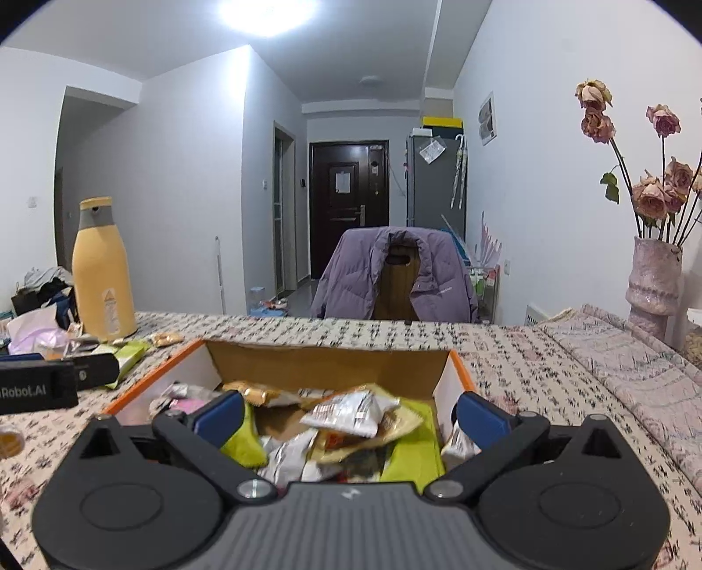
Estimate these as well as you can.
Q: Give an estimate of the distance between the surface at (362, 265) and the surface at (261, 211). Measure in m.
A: Close to 2.25 meters.
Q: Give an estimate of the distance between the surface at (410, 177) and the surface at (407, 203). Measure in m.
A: Close to 0.25 meters.
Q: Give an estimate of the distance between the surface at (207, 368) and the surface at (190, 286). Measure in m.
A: Close to 2.81 meters.
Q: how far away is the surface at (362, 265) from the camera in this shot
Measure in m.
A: About 1.21 meters.
